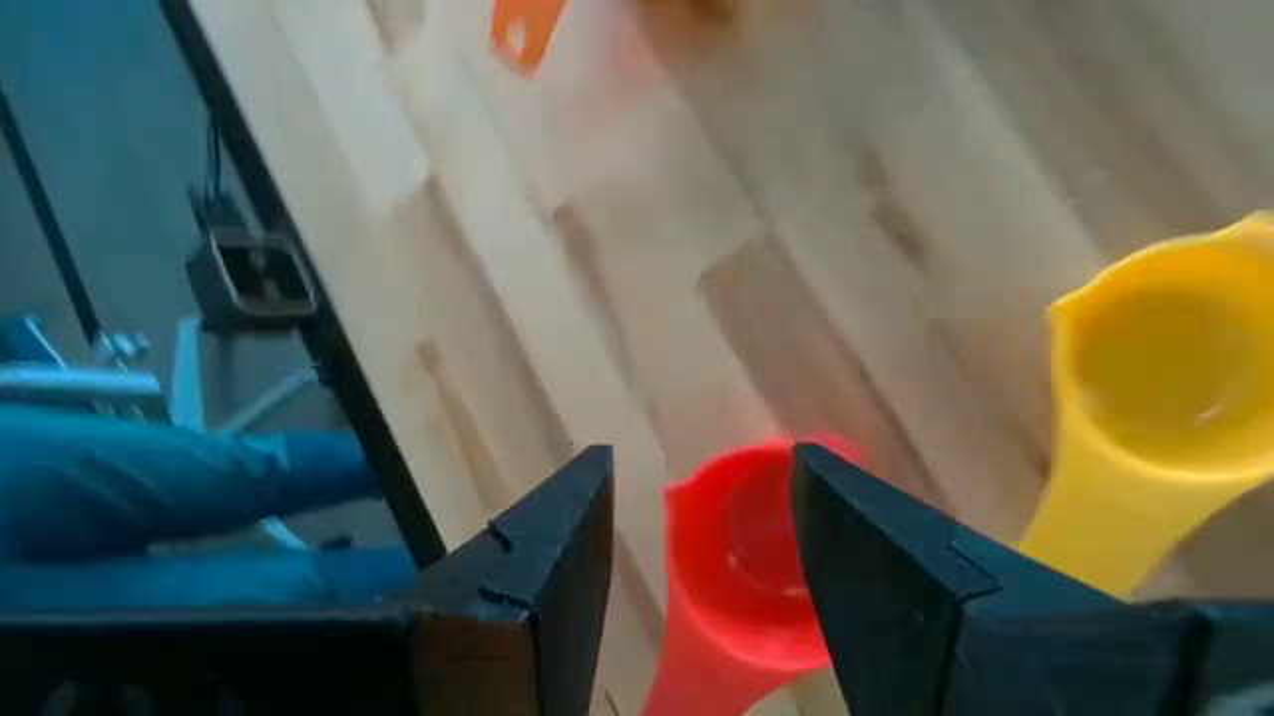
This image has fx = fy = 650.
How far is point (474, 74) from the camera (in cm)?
31.7
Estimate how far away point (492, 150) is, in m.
0.32
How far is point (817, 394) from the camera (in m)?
0.26
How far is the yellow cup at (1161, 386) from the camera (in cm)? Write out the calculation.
Actual size ≈ 10.5 cm
Opposite edges: (1136, 585), (1180, 238)
Size in the image = √((1180 - 1136)² + (585 - 238)²) = 350 px
Distance = focal length × actual size / size in the image = 650 × 10.5 / 350 = 19.5 cm
